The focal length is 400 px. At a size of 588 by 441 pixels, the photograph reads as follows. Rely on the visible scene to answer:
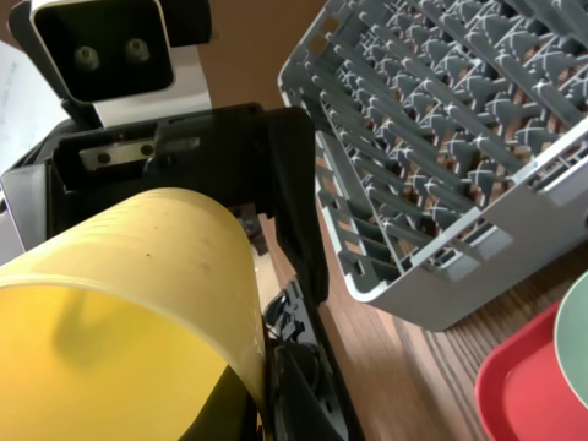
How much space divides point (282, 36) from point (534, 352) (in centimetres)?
64.2

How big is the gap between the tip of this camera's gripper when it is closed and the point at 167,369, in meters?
0.034

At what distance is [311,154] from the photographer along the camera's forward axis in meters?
0.162

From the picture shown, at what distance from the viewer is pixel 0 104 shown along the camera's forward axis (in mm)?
1942

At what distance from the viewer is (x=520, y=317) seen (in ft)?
1.144

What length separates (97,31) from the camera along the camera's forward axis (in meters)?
0.135

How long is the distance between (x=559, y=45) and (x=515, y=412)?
323 mm

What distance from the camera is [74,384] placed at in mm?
99

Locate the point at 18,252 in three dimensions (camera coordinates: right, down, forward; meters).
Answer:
(-0.196, 0.023, 0.266)

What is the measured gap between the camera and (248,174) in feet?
0.616

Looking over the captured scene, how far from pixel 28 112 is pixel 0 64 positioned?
255 mm

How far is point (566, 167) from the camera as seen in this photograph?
29.5cm

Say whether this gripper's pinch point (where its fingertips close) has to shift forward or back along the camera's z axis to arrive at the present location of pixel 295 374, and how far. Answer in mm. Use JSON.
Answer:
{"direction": "back", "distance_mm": 18}

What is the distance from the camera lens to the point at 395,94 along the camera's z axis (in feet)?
1.762

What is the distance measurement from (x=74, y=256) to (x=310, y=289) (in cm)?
8.7

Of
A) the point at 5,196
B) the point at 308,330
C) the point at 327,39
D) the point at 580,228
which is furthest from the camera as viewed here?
the point at 327,39

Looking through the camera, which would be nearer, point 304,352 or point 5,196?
point 5,196

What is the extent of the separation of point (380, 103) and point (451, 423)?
1.172 ft

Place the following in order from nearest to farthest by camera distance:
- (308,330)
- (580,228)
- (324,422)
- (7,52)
(324,422) → (580,228) → (308,330) → (7,52)

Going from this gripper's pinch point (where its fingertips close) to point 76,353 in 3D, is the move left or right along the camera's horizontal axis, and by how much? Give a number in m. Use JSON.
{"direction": "left", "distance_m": 0.050}

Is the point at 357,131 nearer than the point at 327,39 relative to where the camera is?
Yes

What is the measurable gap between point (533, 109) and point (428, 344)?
247 mm

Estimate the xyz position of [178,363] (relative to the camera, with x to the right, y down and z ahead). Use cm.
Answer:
(-3.4, 4.1, 11.2)

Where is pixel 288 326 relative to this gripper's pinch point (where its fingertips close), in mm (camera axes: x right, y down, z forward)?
(-1, 111, 452)

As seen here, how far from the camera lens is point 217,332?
67 mm

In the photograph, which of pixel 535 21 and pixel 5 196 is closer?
pixel 5 196

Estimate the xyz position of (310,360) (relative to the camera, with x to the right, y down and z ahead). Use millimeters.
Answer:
(19, 167, 477)
